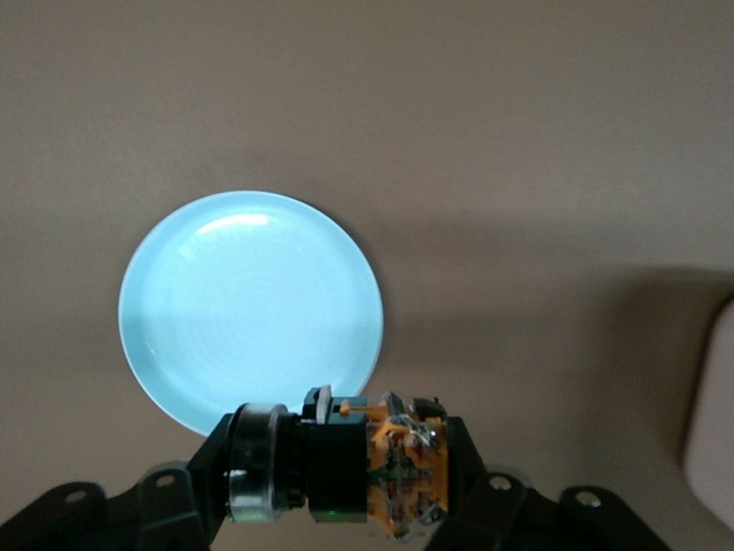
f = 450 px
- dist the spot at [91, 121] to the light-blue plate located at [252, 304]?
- about 16.9 cm
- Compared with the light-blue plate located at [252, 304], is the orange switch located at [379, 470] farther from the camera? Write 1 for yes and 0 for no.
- 0
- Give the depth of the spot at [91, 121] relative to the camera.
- about 30.6 cm
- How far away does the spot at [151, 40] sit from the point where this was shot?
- about 30.1 cm
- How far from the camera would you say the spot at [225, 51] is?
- about 30.6 cm
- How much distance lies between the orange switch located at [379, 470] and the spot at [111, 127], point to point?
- about 30.2 cm
